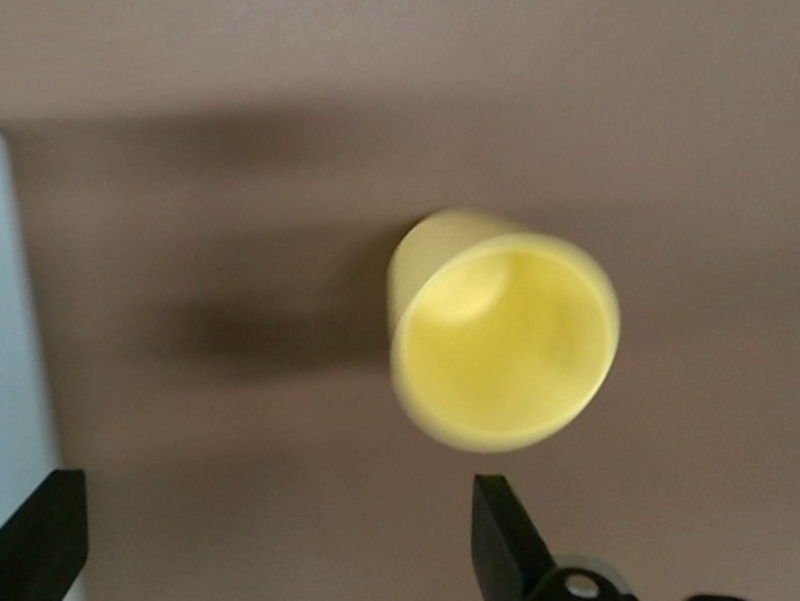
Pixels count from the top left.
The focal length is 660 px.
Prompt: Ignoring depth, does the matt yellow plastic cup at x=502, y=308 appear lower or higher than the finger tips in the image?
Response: The matt yellow plastic cup at x=502, y=308 is higher in the image.

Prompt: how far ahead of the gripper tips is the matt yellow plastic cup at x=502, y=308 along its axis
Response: The matt yellow plastic cup at x=502, y=308 is 0.137 m ahead.

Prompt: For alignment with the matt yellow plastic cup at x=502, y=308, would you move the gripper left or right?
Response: I'm going with right.

